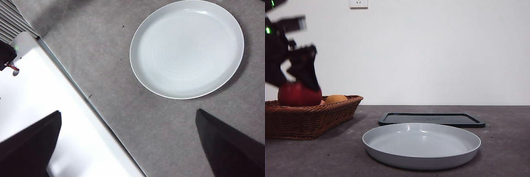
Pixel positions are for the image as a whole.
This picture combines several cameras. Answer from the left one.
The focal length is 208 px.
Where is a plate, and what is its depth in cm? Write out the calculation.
Position in the image: (187, 48)
Opposite edges: (130, 49), (244, 49)
Span in pixels = 244 - 130 = 114 px
Real span ~ 18.5 cm
Distance = focal length * real span / span in pixels = 208 * 18.5 / 114 = 33.8 cm
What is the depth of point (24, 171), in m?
0.087
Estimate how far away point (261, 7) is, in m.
0.344
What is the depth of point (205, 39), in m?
0.355
